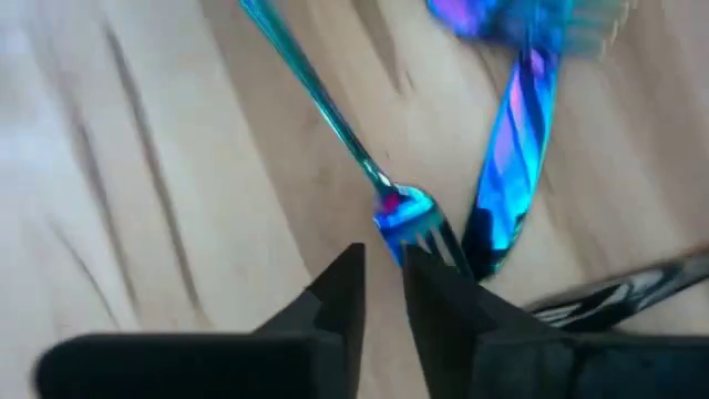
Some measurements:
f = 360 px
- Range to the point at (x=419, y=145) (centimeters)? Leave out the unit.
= 14.1
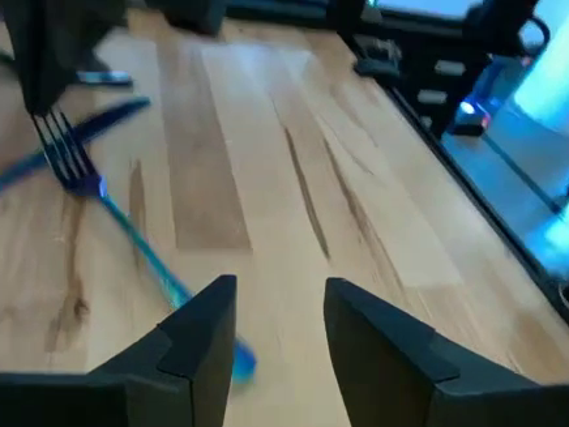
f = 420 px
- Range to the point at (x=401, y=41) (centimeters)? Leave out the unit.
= 56.9
